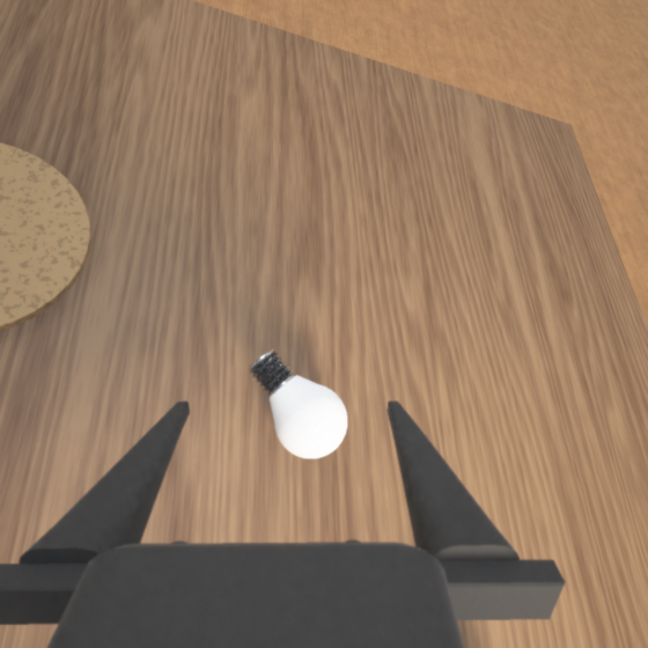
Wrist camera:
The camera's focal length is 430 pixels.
The distance between the lens and the bulb located at (x=301, y=409) is 0.16 m.
Looking through the camera, pixel (x=219, y=253) is about 0.20 m away.
Pixel (x=491, y=190) sits 0.29 m from the camera.
The estimated depth of pixel (x=96, y=189) from the camera is 0.19 m.
The distance from the camera to pixel (x=626, y=238) is 1.72 m.
